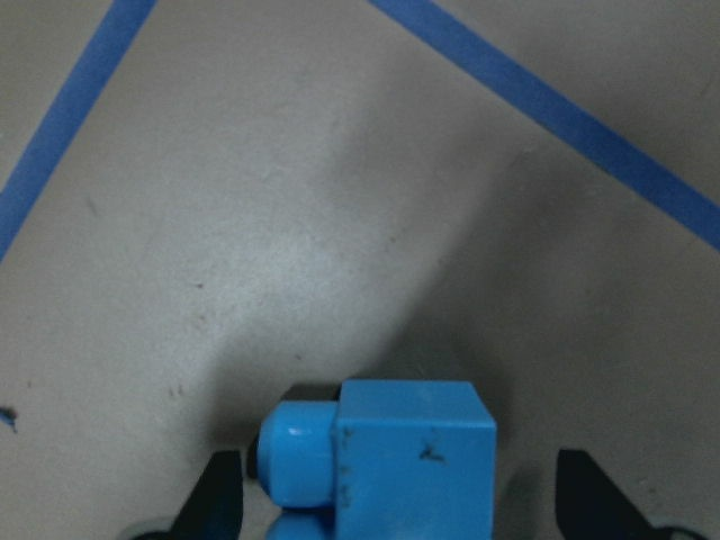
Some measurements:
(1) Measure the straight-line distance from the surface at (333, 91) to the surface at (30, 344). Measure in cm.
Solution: 11.5 cm
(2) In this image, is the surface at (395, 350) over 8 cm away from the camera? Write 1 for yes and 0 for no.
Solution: 1
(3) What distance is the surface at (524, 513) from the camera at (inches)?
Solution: 6.2 in
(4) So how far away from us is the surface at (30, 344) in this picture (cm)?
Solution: 15.4 cm
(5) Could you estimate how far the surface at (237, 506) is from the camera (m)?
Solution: 0.141 m
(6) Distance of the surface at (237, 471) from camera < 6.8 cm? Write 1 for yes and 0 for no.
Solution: 0
